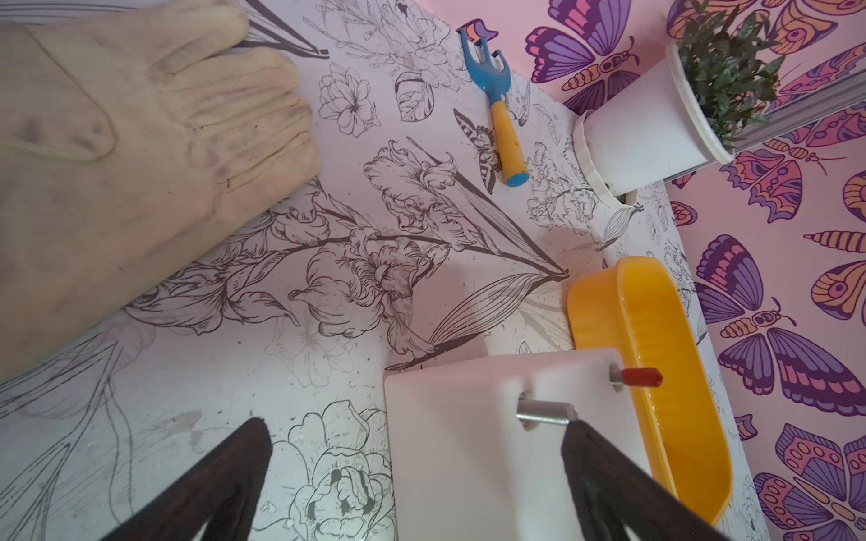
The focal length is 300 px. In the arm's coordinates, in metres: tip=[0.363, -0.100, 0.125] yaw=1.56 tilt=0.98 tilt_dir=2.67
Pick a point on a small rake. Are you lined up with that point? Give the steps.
Small rake: pixel (501, 122)
Where the gripper would land if it went straight down: (316, 416)
Offset right in the image: about 0.176 m
Offset up in the image: about 0.289 m
Image right, in the arm's axes = (cos(yaw), sin(yaw)) = (cos(1.56), sin(1.56)) = (0.011, 1.000)
Image up, in the arm's axes = (-sin(yaw), cos(yaw)) = (-1.000, 0.011)
Move = offset right * image right + offset up * image up = 0.176 * (0.011, 1.000) + 0.289 * (-1.000, 0.011) = (-0.287, 0.179) m
Goal = tip + move = (0.363, -0.100) + (-0.287, 0.179) = (0.076, 0.079) m
Distance to move = sqrt((-0.287)^2 + 0.179^2) = 0.338 m
Lined up (within 0.02 m)? 0.338 >= 0.02, so no
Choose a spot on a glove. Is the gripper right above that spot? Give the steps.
Glove: pixel (117, 163)
Where the gripper would land if it went straight down: (316, 416)
Offset right in the image: about -0.119 m
Offset up in the image: about 0.117 m
Image right, in the arm's axes = (cos(yaw), sin(yaw)) = (cos(1.56), sin(1.56)) = (0.011, 1.000)
Image up, in the arm's axes = (-sin(yaw), cos(yaw)) = (-1.000, 0.011)
Move = offset right * image right + offset up * image up = -0.119 * (0.011, 1.000) + 0.117 * (-1.000, 0.011) = (-0.118, -0.118) m
Goal = tip + move = (0.363, -0.100) + (-0.118, -0.118) = (0.245, -0.218) m
Distance to move = sqrt((-0.118)^2 + (-0.118)^2) = 0.167 m
Lined up (within 0.02 m)? 0.167 >= 0.02, so no
